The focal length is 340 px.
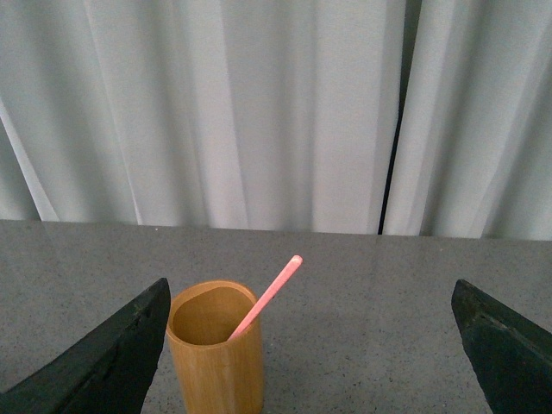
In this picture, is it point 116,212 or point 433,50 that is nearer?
point 433,50

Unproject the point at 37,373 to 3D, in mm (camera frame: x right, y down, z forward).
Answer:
(-45, 31, 64)

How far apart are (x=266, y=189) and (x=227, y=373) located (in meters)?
0.374

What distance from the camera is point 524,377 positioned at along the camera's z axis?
2.93 inches

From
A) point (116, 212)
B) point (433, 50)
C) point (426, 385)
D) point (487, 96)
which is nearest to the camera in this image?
point (426, 385)

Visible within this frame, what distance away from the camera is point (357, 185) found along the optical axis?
583 mm

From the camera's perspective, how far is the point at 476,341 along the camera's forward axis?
0.291 ft

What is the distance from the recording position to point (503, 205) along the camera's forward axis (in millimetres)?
627

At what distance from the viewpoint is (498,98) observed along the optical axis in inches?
19.64

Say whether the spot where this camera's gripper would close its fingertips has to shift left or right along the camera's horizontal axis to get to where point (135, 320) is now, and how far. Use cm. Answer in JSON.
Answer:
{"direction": "left", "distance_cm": 4.1}

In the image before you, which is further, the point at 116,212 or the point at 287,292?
the point at 116,212

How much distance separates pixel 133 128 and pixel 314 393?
1.564 feet

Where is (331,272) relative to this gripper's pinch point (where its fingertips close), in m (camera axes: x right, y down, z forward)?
(0.078, 0.073, 0.442)

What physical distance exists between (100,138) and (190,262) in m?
0.289

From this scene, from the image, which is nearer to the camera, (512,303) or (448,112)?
(512,303)

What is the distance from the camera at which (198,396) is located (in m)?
0.294

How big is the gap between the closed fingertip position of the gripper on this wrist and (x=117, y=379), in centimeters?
5.2

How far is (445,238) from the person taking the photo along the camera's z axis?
616mm

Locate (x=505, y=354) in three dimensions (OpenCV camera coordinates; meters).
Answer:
(0.053, 0.033, 0.079)

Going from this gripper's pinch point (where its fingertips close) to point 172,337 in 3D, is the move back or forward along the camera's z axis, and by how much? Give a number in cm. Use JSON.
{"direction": "forward", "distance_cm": 16.9}

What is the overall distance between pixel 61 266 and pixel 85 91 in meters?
0.298

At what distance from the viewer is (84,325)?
1.494 ft

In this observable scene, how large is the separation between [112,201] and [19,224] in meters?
0.185

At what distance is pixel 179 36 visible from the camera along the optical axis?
0.512m

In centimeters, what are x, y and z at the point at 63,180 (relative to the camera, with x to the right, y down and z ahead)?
(-40.0, -5.8, 63.8)

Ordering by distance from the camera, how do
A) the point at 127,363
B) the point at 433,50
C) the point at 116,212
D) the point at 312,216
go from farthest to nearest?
the point at 116,212 → the point at 312,216 → the point at 433,50 → the point at 127,363

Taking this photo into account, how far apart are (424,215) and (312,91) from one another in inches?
12.14
